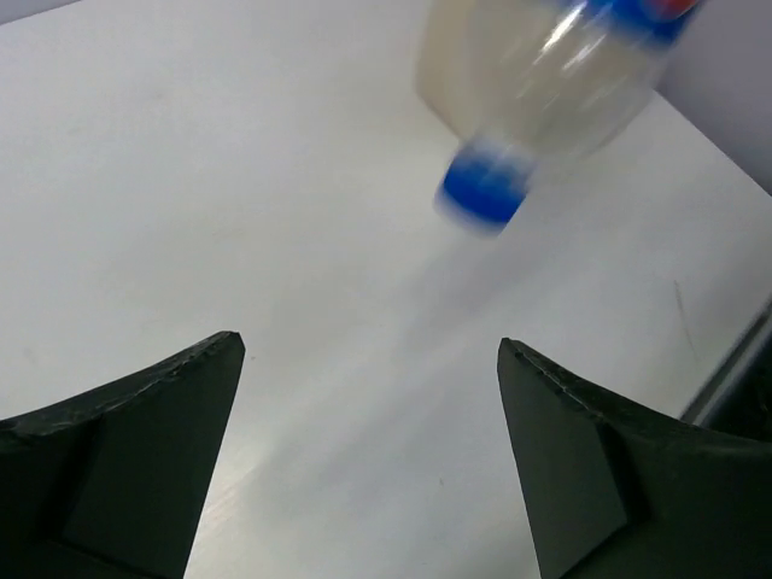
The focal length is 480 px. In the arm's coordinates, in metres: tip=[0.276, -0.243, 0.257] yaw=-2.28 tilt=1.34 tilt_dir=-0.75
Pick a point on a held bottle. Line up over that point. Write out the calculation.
Held bottle: at (543, 85)
Where the gripper would land: (316, 452)
Error right in the picture ≈ 0.157 m
Error up in the picture ≈ 0.279 m
Picture right, in the arm's axes = (cos(yaw), sin(yaw)) = (cos(-2.28), sin(-2.28)) = (-0.651, -0.759)
Picture up, in the arm's axes = (-sin(yaw), cos(yaw)) = (0.759, -0.651)
Move = error right * picture right + error up * picture up = 0.157 * (-0.651, -0.759) + 0.279 * (0.759, -0.651) = (0.110, -0.301) m
Target = tip + move = (0.276, -0.243) + (0.110, -0.301) = (0.386, -0.544) m
Distance to move = sqrt(0.110^2 + (-0.301)^2) = 0.320 m
Lined up before the move (within 0.02 m)? 0.320 >= 0.02, so no
